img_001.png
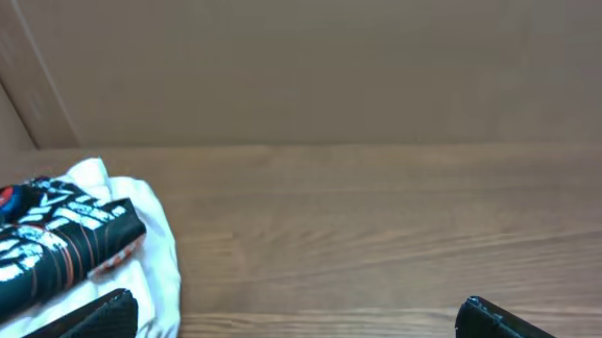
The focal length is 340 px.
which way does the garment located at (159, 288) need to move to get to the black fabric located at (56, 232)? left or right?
left
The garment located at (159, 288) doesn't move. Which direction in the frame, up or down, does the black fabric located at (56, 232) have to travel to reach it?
down
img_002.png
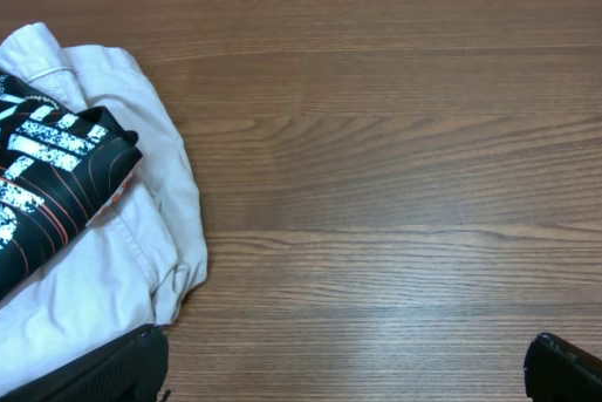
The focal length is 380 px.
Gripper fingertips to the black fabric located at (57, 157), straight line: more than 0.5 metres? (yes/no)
no
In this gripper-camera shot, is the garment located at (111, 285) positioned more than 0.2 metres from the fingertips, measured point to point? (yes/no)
yes
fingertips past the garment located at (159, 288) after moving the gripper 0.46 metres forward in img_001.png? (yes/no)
yes
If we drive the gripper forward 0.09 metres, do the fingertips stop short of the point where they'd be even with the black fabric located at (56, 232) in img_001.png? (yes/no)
yes
